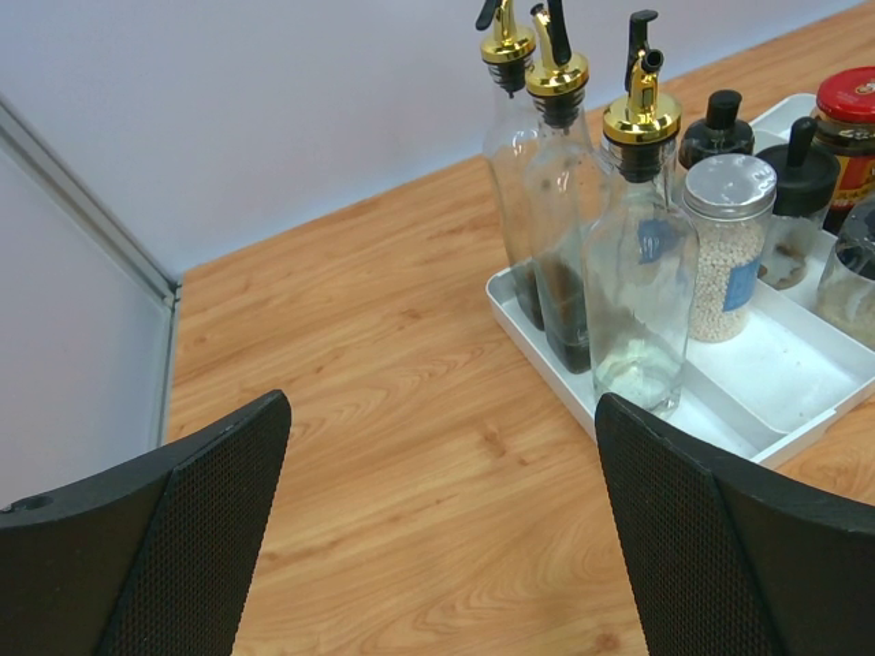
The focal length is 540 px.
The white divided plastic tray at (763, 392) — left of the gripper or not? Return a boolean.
false
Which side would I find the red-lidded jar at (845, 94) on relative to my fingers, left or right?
right
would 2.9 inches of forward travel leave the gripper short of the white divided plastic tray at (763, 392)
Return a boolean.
true
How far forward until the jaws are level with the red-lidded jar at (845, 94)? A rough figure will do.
~32 centimeters
